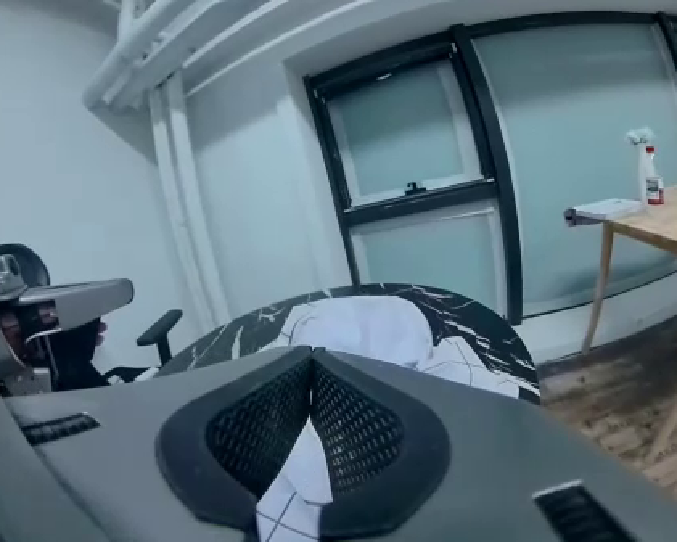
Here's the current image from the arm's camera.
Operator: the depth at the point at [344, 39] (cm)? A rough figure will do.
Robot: 83 cm
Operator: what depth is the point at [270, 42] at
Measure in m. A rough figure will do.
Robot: 0.87 m
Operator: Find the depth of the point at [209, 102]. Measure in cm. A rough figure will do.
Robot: 107 cm
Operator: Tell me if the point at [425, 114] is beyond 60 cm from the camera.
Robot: yes
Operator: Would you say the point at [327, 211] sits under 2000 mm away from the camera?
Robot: yes
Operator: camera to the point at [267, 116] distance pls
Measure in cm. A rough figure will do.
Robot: 102 cm
